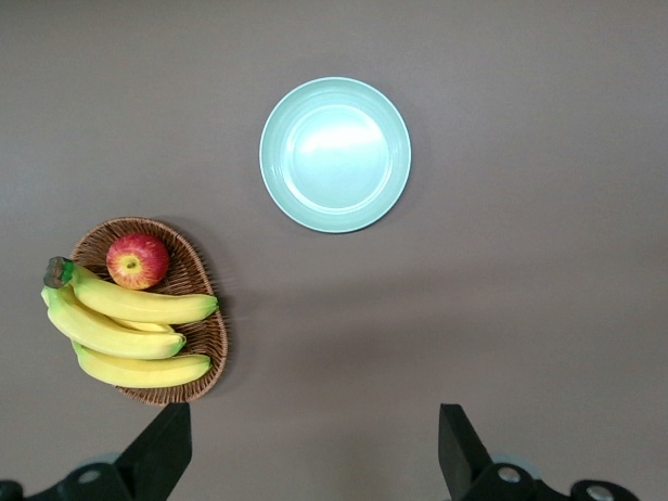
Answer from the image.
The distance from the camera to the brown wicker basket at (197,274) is 0.58 m.
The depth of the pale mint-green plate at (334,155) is 0.56 m.
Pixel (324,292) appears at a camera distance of 0.59 m.
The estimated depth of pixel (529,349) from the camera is 0.58 m.
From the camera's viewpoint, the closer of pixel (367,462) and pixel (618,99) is pixel (618,99).
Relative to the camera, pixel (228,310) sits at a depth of 0.61 m.
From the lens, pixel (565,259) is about 0.56 m away.
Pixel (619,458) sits 0.60 m from the camera.
